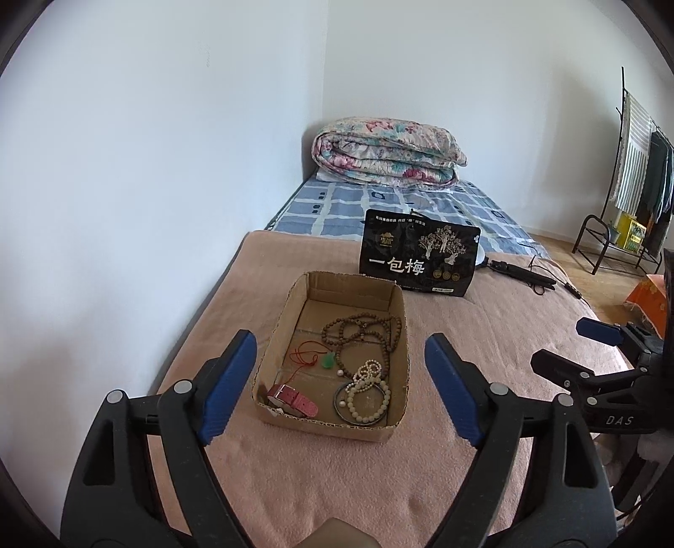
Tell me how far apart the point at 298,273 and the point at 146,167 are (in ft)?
1.200

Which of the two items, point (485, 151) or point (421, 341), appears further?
point (485, 151)

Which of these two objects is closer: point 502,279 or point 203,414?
point 203,414

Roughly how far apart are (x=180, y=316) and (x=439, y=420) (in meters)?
0.437

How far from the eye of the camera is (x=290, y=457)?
242 mm

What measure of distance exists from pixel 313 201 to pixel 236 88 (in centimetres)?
57.4

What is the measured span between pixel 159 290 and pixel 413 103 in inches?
64.92

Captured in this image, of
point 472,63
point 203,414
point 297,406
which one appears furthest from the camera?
point 472,63

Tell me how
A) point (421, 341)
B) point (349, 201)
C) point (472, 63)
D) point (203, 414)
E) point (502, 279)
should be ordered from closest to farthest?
point (203, 414)
point (421, 341)
point (502, 279)
point (349, 201)
point (472, 63)

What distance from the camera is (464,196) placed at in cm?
120.8

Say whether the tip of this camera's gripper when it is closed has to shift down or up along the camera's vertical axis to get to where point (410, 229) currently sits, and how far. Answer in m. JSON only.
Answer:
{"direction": "up", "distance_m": 0.105}

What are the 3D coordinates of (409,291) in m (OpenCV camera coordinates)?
(0.146, 0.053, 0.518)

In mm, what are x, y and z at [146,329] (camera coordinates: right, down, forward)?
(-280, 93, 297)

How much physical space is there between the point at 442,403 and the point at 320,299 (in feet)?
0.898

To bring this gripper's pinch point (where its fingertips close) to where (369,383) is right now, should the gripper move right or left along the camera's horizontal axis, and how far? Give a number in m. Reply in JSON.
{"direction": "right", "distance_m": 0.043}

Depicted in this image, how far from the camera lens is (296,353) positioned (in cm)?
37.0

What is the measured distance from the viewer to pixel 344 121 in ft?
3.514

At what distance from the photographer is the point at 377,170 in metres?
1.148

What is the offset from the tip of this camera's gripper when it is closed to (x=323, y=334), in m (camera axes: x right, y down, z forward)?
(-0.022, 0.073, 0.269)

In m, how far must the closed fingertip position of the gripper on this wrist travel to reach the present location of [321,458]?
0.224

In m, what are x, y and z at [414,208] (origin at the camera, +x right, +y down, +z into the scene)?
(0.297, -0.221, 0.963)

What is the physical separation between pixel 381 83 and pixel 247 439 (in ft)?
5.707

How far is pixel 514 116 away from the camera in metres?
1.264

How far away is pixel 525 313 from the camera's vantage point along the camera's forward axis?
1.510ft

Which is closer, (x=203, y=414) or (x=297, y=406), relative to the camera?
(x=203, y=414)

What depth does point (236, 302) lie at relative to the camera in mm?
459

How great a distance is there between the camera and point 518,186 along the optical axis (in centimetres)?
153.1
